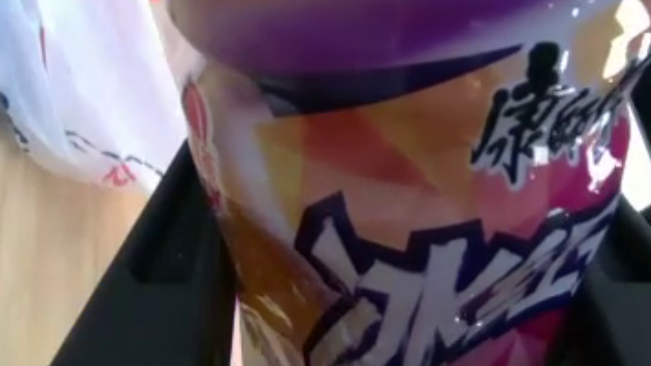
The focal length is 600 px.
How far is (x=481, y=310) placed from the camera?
0.077 metres

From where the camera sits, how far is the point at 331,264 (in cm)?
7.4

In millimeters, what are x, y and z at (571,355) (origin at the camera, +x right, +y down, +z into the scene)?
(34, 24, 85)

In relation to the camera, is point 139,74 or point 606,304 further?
point 139,74

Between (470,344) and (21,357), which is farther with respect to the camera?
(21,357)

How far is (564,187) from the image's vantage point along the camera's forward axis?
69 mm

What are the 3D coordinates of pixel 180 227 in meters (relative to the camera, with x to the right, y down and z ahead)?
(-0.022, 0.007, 0.092)

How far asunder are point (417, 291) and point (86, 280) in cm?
26.6

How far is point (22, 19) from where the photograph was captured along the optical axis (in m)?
0.212

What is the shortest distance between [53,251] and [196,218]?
20.8 centimetres

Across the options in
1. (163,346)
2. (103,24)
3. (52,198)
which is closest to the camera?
(163,346)

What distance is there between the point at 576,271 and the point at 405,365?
2.6 cm

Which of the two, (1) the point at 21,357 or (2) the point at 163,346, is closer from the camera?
(2) the point at 163,346

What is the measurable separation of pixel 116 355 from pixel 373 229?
0.111 feet

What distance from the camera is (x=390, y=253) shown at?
0.071 m

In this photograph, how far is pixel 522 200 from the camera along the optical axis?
2.68 inches

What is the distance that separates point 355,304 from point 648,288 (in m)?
0.039

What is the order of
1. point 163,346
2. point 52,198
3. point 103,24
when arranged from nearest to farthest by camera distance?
point 163,346 < point 103,24 < point 52,198

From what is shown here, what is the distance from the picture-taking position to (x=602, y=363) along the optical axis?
0.076 meters

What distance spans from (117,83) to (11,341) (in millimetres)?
104

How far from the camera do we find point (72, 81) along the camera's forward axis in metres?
0.228

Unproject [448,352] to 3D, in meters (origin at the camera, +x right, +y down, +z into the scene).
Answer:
(0.016, 0.022, 0.081)

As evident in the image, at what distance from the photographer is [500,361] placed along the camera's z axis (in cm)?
8.4
